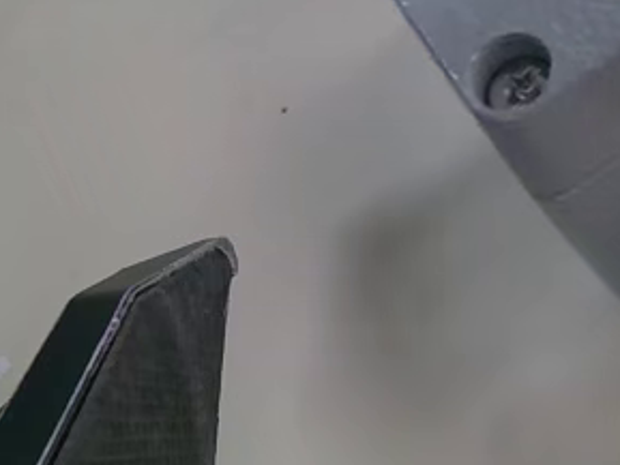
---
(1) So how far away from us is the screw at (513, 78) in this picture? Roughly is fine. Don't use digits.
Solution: seven centimetres
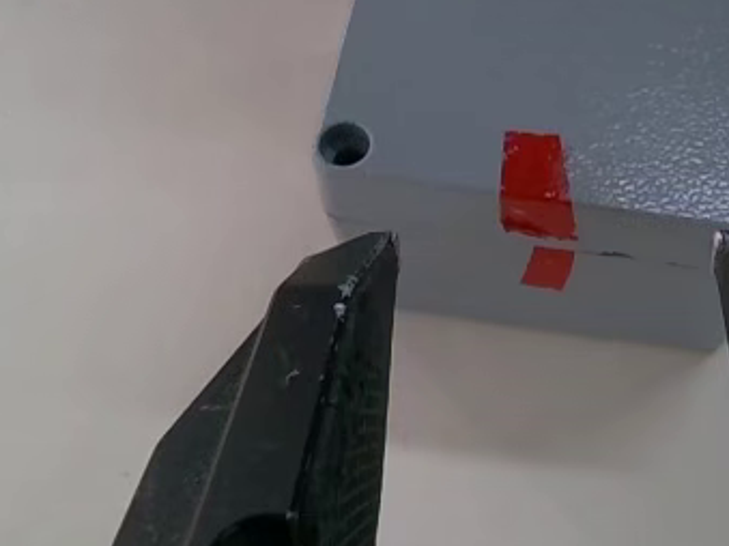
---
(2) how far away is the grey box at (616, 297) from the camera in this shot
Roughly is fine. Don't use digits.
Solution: fourteen centimetres
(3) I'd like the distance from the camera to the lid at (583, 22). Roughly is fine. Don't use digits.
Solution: thirteen centimetres
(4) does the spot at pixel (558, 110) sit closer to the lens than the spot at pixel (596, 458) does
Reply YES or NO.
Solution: YES
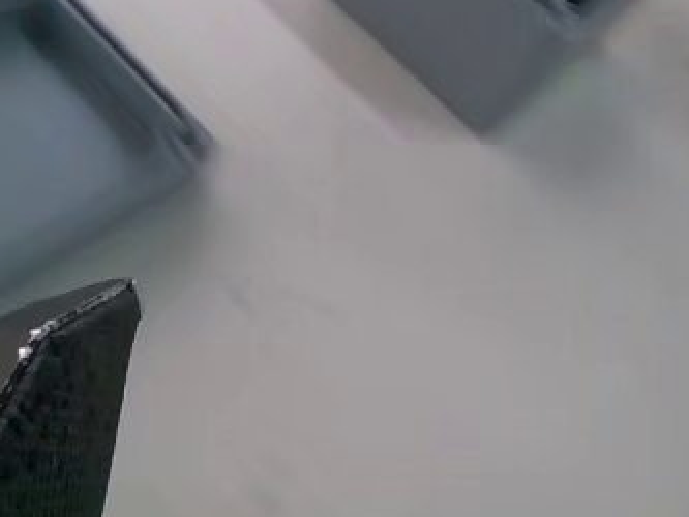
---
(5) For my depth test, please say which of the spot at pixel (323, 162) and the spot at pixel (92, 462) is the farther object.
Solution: the spot at pixel (323, 162)
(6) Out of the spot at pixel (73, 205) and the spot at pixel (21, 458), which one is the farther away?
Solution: the spot at pixel (73, 205)
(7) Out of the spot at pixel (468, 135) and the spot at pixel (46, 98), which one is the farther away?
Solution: the spot at pixel (468, 135)
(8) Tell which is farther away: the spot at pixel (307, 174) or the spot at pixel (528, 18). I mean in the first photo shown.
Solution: the spot at pixel (307, 174)
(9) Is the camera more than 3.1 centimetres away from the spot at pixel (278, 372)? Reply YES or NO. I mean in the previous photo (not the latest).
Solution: YES
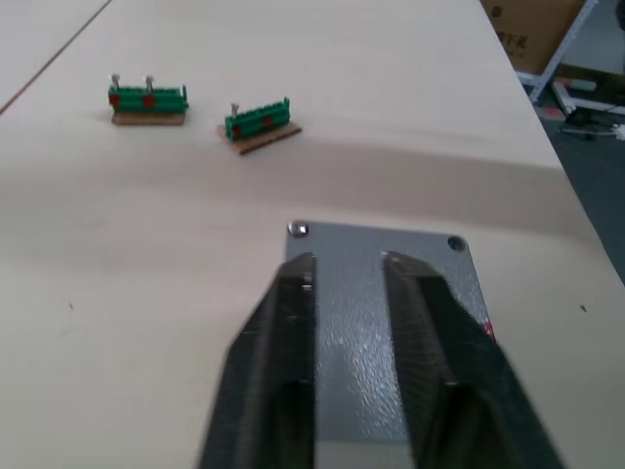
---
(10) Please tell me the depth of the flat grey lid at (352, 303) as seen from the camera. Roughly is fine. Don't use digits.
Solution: thirteen centimetres
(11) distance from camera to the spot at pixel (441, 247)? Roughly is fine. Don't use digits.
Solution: fifteen centimetres
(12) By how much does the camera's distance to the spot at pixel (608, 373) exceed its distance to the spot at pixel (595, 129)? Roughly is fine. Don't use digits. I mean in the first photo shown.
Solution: four centimetres
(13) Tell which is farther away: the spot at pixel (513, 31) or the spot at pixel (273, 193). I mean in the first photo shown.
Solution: the spot at pixel (273, 193)
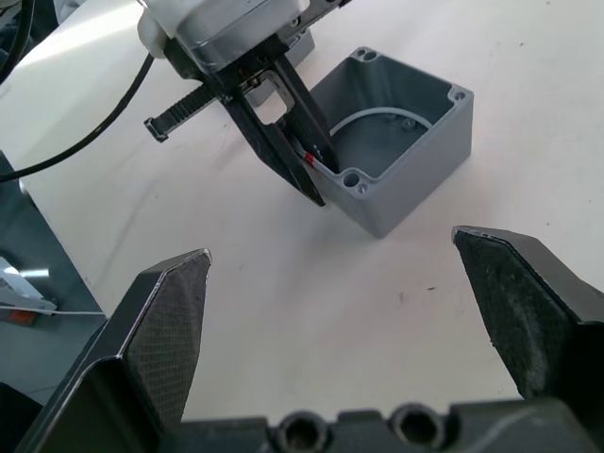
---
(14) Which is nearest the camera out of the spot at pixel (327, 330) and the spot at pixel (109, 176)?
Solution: the spot at pixel (327, 330)
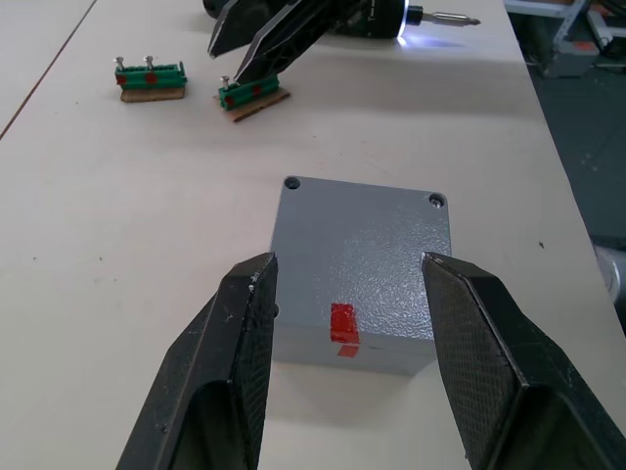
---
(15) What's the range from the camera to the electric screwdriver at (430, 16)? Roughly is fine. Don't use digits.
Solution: thirty-three centimetres
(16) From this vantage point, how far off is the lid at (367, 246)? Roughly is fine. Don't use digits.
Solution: sixteen centimetres
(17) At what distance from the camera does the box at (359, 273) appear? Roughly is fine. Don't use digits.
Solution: fifteen centimetres
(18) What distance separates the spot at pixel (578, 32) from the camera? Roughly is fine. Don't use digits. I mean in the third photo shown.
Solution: twenty-one centimetres
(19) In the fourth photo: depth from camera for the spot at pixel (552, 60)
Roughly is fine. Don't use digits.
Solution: one hundred thirty-four centimetres
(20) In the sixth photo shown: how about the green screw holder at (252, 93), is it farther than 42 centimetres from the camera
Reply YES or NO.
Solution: NO
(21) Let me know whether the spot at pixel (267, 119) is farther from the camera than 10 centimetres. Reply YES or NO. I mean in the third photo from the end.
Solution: YES
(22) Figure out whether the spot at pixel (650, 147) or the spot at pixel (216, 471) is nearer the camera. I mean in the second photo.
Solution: the spot at pixel (216, 471)
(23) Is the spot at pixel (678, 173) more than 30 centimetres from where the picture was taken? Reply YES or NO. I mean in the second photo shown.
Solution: NO
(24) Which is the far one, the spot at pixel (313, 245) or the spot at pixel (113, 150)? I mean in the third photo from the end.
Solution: the spot at pixel (113, 150)
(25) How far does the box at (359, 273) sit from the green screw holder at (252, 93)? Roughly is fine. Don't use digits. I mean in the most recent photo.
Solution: eighteen centimetres
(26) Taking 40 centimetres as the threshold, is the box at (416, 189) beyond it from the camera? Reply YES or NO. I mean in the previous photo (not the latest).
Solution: NO
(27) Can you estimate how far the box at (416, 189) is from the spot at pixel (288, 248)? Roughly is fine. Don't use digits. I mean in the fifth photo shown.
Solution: eight centimetres
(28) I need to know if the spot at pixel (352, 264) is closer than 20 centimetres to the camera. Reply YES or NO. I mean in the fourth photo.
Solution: YES
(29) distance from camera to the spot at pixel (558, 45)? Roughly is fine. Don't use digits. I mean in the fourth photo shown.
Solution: one hundred thirty-one centimetres
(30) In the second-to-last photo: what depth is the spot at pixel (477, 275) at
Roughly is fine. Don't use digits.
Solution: nine centimetres
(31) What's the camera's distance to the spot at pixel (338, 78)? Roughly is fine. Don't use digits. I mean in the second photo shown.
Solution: thirteen centimetres
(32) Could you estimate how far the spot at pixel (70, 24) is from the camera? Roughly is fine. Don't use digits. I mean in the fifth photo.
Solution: fifty-one centimetres
